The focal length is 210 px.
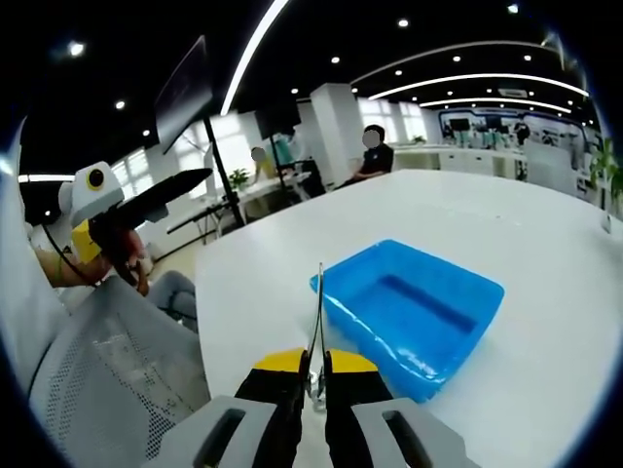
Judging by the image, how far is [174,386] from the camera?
147 millimetres

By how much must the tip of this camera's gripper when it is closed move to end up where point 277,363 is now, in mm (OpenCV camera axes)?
(-20, -12, -45)

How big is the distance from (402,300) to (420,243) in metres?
0.152

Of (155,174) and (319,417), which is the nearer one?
(319,417)

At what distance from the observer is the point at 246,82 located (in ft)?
8.394

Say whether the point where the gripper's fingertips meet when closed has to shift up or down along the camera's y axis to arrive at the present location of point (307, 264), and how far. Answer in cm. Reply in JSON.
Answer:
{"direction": "up", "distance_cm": 3.6}

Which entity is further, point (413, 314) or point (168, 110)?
point (168, 110)

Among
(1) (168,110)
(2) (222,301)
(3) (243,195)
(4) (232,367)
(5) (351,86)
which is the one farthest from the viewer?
(5) (351,86)

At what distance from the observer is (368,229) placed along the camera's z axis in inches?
16.90

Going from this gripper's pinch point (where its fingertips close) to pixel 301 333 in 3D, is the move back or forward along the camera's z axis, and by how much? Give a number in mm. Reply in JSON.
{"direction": "forward", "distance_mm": 95}

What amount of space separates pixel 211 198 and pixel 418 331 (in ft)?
2.942

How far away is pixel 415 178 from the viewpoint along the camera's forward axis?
79.4cm

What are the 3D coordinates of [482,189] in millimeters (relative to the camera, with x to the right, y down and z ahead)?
(570, -204, 504)

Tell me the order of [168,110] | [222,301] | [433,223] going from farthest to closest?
[168,110] > [433,223] > [222,301]

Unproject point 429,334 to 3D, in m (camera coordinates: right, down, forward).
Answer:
(0.113, 0.083, 0.167)

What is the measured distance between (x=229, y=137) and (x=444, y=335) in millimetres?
4404

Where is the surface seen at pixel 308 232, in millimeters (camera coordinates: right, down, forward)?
(-15, -42, 499)

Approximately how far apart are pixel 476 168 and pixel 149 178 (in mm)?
5212

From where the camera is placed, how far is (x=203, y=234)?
3680 mm

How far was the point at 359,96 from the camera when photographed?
4055mm

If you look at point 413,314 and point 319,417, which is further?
point 413,314

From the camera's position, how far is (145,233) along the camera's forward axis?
10.210 feet

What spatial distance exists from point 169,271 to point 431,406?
1063 millimetres

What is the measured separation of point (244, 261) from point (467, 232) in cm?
46.6

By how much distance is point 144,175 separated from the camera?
2802 mm

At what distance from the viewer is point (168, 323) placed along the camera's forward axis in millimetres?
217

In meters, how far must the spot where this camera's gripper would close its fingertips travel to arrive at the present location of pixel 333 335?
0.089
